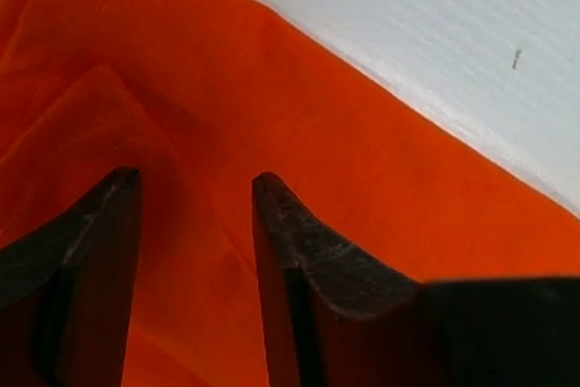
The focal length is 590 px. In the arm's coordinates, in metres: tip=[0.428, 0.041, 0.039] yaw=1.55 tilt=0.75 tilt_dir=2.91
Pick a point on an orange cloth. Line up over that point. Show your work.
Orange cloth: at (92, 56)
Where the gripper would land: (186, 162)
Error right in the image ~ -0.025 m
Error up in the image ~ 0.030 m
Image right, in the arm's axes = (cos(yaw), sin(yaw)) = (cos(1.55), sin(1.55)) = (0.021, 1.000)
Image up, in the arm's axes = (-sin(yaw), cos(yaw)) = (-1.000, 0.021)
Move = error right * image right + error up * image up = -0.025 * (0.021, 1.000) + 0.030 * (-1.000, 0.021) = (-0.031, -0.024) m
Target = tip + move = (0.428, 0.041) + (-0.031, -0.024) = (0.397, 0.017) m
Distance to move = sqrt((-0.031)**2 + (-0.024)**2) = 0.039 m
Lined up before moving (within 0.02 m)? 0.039 >= 0.02, so no
